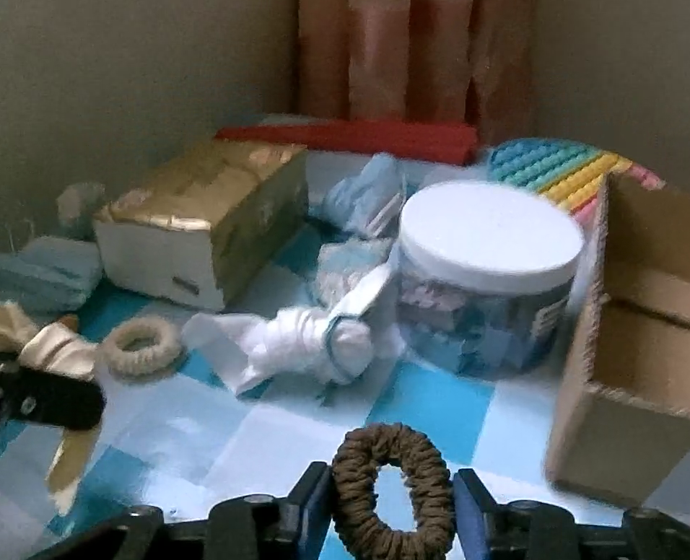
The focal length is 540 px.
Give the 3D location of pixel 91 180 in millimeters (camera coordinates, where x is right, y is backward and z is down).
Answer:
(-236, -458, -99)

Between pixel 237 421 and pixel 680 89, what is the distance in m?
1.135

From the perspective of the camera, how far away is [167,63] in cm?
50.8

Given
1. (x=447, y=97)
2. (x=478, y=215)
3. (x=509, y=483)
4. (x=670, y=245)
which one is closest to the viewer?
(x=509, y=483)

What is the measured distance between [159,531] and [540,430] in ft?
0.671

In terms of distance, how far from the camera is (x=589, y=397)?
17.8cm

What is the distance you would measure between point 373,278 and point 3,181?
1.021ft

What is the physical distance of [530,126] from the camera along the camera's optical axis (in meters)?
1.112

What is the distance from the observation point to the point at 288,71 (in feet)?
2.421

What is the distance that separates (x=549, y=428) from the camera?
24.4 cm

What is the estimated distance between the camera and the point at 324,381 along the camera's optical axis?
0.883 feet

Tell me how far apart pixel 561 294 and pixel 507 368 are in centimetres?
4.9

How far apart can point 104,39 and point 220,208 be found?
0.258m

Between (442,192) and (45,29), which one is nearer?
(442,192)

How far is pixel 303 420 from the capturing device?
252 millimetres

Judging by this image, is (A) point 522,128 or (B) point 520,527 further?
(A) point 522,128

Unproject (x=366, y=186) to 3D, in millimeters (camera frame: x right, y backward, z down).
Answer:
(15, -396, -69)

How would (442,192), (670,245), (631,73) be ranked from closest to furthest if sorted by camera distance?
(442,192) → (670,245) → (631,73)

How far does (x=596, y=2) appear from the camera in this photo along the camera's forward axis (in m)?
0.934

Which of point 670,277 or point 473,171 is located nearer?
point 670,277

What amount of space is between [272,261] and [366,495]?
0.246 metres

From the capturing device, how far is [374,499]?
5.44 inches

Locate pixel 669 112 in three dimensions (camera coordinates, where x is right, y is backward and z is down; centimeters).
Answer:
(68.6, -97.7, -39.1)
